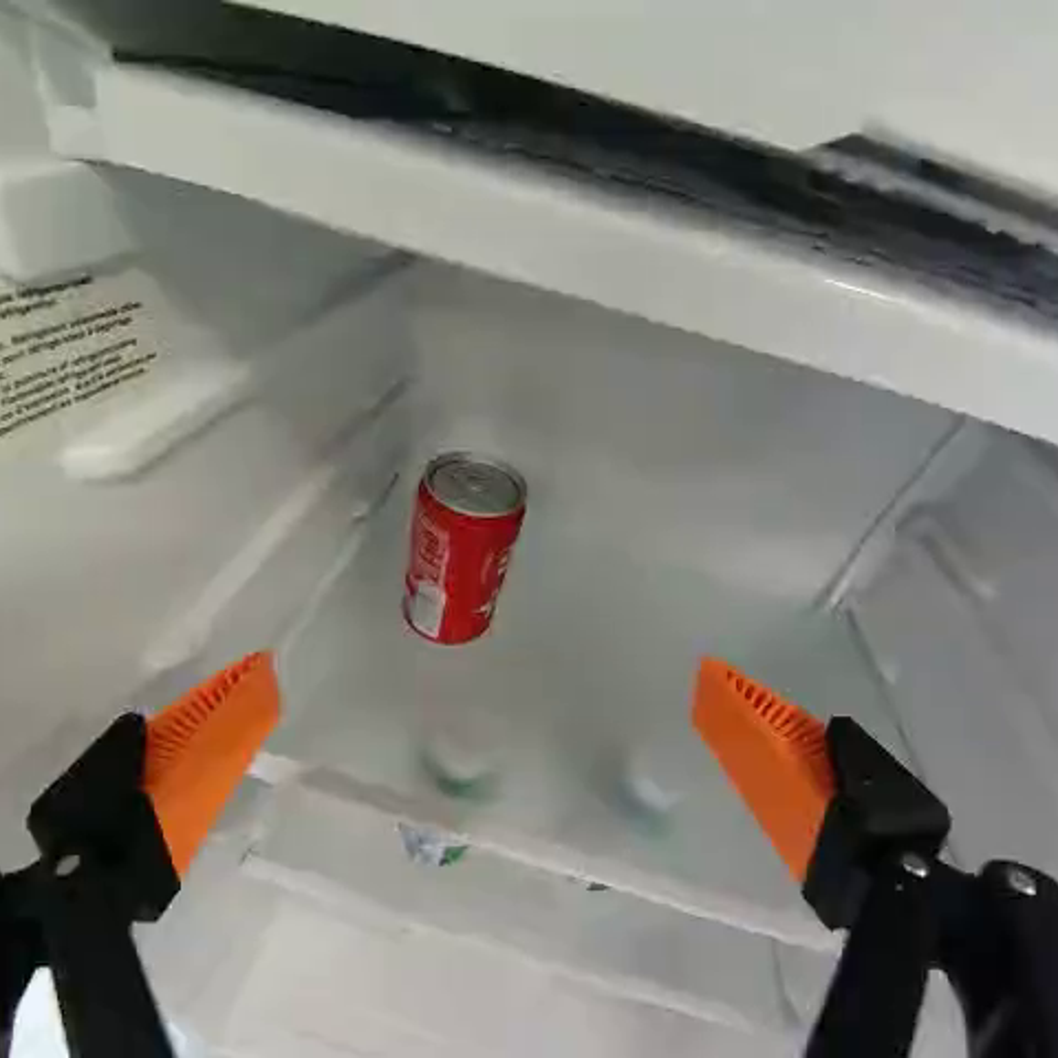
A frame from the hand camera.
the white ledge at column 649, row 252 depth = 8.9 centimeters
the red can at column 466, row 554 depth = 27.0 centimeters
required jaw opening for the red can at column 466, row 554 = 5.4 centimeters
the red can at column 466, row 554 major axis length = 11.1 centimeters
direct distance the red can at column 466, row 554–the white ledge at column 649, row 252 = 19.3 centimeters
